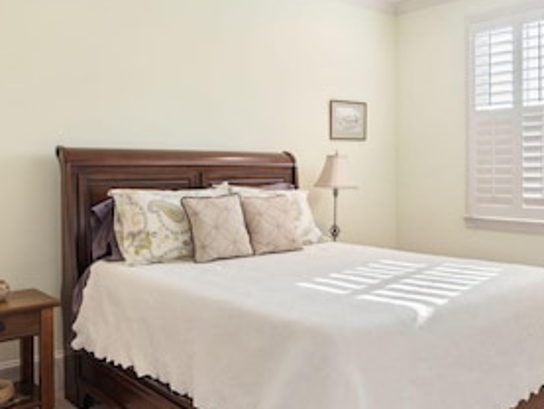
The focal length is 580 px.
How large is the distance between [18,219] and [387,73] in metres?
3.36

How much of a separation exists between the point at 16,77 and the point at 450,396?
293cm

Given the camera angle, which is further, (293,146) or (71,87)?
(293,146)

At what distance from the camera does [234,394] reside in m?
2.15

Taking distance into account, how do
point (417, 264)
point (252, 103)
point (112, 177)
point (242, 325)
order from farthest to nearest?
point (252, 103)
point (112, 177)
point (417, 264)
point (242, 325)

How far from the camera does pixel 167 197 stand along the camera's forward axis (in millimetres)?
3513

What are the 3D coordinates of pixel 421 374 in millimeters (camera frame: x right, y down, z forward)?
(522, 585, 1976)

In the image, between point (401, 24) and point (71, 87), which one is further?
point (401, 24)

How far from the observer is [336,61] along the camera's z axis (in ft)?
16.3

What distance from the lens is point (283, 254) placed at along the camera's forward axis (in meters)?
3.52

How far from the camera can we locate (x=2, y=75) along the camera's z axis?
349 cm

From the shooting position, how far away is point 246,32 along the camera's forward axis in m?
4.43

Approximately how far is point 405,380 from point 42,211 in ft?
8.39

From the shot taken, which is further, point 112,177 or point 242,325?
point 112,177

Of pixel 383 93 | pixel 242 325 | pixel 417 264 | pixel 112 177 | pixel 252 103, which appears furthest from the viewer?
pixel 383 93

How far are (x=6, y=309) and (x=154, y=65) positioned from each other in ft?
5.88

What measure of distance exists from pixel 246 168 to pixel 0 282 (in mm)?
1714

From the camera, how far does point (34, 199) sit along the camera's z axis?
3.64 meters

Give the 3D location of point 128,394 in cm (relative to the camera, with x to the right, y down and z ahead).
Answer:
(-67, 92, 301)

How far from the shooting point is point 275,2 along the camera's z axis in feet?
15.0

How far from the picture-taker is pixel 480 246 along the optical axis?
4.68m

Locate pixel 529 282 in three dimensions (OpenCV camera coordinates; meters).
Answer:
(1.18, 0.36, 2.53)

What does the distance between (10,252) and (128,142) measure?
0.94 metres
